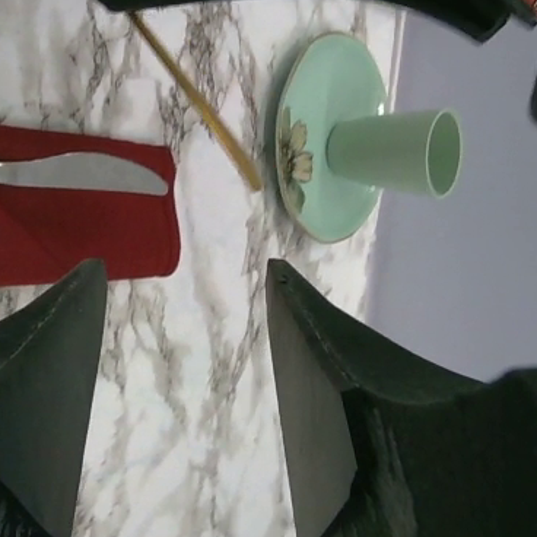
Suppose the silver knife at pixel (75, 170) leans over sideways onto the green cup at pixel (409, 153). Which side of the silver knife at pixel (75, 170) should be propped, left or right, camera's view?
right

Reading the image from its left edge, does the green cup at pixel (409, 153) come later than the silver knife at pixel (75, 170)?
yes

